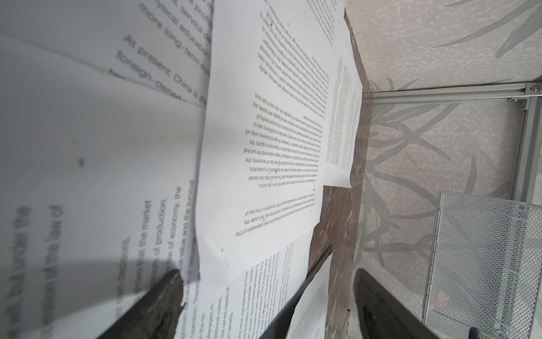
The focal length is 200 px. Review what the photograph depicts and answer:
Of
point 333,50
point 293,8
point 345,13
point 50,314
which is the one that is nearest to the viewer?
point 50,314

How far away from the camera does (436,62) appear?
1.513 ft

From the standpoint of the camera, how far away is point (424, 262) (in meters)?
0.629

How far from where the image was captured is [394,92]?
0.639 meters

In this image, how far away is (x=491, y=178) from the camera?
21.75 inches

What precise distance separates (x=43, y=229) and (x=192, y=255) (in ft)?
0.185

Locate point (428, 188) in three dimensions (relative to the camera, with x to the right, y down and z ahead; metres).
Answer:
(0.491, 0.055, 0.621)

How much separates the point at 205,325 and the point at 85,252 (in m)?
0.081

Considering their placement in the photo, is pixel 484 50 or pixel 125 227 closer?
pixel 125 227

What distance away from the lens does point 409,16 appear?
1.077 ft

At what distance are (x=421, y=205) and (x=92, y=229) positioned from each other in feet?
2.571

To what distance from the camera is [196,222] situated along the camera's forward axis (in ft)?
0.326

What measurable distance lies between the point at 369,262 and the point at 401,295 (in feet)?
0.412

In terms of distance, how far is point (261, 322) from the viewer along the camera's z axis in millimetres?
171

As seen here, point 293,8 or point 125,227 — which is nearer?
point 125,227

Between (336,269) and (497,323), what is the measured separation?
494 millimetres

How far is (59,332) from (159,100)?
7.7cm

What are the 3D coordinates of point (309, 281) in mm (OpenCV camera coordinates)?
(52, 143, 272)

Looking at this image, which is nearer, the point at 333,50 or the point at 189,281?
the point at 189,281

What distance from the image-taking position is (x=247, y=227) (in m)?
0.137

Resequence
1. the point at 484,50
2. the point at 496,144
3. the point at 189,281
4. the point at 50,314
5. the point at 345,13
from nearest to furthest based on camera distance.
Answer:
the point at 50,314
the point at 189,281
the point at 345,13
the point at 484,50
the point at 496,144

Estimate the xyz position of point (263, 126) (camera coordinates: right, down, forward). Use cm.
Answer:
(-0.5, -2.8, 13.8)

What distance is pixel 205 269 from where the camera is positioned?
108 millimetres
